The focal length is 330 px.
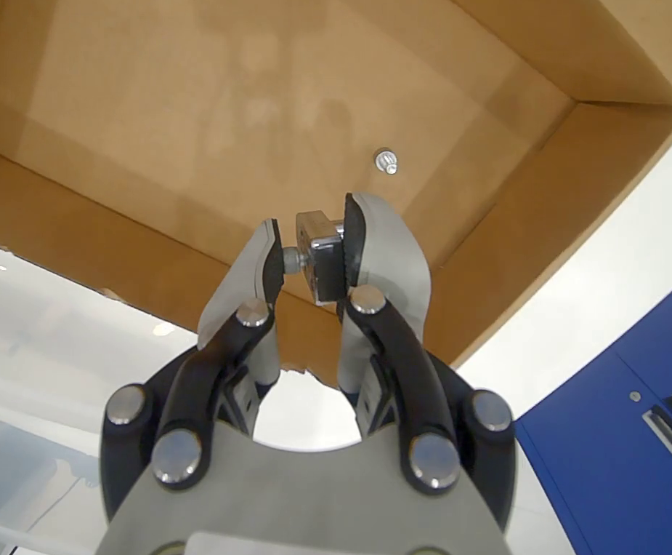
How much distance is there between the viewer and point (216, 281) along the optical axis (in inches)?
8.29

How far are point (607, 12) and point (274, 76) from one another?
14.9 cm

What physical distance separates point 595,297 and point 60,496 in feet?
1.64

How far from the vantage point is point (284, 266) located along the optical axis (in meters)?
0.12

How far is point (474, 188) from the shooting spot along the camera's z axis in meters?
0.22

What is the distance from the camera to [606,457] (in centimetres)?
70.3

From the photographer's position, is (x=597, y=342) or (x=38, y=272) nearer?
(x=38, y=272)

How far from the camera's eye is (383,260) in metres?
0.10

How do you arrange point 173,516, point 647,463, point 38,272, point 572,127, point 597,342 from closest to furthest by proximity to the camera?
point 173,516 < point 572,127 < point 38,272 < point 597,342 < point 647,463

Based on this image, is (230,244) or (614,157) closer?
(614,157)

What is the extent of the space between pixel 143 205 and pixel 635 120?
0.899 ft

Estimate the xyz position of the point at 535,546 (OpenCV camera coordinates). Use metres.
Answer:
(0.654, 0.861, 1.328)

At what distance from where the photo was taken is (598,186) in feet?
0.53

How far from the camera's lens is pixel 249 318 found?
0.09 m

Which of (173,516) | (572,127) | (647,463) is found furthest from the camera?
(647,463)

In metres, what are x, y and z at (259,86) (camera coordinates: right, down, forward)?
(-0.044, -0.111, 0.167)

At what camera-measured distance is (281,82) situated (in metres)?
0.17

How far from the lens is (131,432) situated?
70 millimetres

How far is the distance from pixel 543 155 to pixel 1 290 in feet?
1.31

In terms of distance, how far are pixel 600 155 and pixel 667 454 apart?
0.68 metres

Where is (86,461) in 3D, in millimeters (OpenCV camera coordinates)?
(-252, 178, 355)

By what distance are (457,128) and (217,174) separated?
154 mm

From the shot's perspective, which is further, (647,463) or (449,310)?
(647,463)
